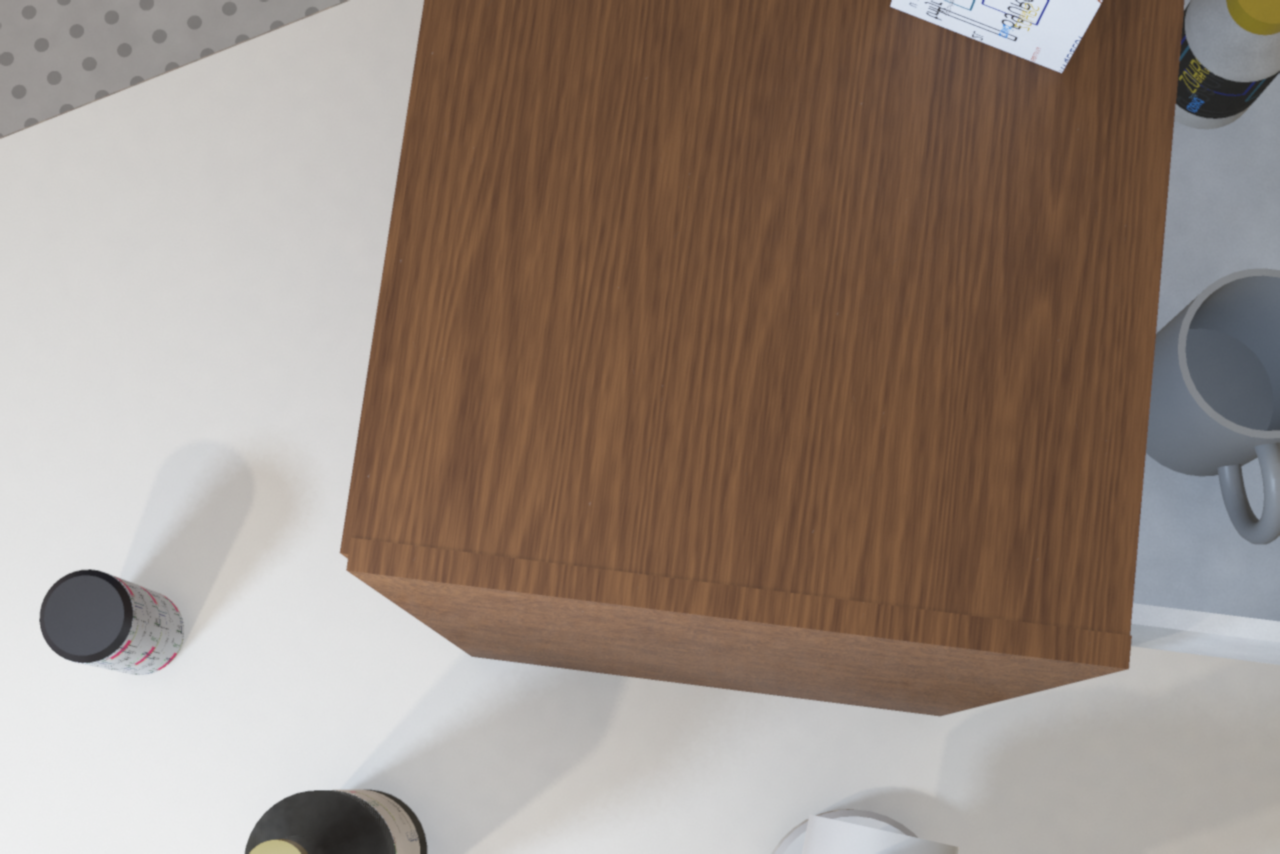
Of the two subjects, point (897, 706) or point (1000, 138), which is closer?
point (1000, 138)

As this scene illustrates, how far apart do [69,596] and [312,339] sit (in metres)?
0.248

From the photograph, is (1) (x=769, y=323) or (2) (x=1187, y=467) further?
(2) (x=1187, y=467)

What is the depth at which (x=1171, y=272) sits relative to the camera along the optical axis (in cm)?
90.9

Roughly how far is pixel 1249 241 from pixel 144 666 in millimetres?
693

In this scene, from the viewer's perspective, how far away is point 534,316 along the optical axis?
782 mm

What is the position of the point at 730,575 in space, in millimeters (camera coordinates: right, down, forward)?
(34, 55, 764)

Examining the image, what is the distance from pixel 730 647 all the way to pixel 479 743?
15.65 inches

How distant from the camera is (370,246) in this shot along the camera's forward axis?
1322 millimetres

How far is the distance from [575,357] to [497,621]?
0.196m

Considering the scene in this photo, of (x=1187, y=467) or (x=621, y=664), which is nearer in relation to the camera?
(x=1187, y=467)

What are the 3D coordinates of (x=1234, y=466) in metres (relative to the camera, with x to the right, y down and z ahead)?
(0.251, 0.017, 0.864)

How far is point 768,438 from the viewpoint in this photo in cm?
77.3

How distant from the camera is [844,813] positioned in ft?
4.015

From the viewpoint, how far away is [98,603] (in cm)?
114.9

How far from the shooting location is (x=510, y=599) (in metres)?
0.801

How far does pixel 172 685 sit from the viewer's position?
1.274 m
